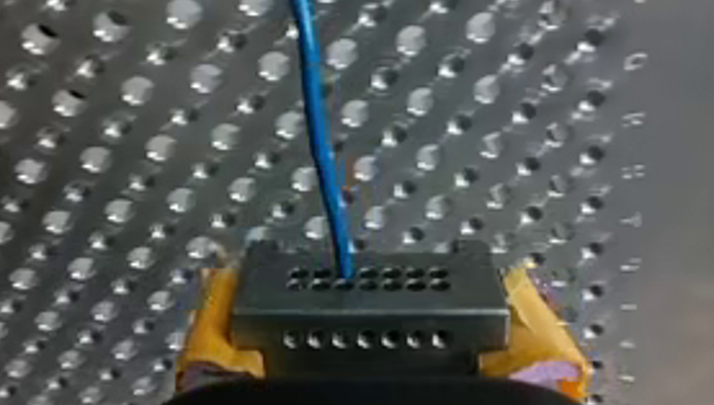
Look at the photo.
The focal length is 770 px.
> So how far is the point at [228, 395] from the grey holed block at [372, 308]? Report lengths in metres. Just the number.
0.035
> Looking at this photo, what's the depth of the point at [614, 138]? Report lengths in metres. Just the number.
0.242
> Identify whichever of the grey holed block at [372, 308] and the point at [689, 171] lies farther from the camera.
point at [689, 171]
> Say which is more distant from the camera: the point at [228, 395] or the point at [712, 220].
point at [712, 220]
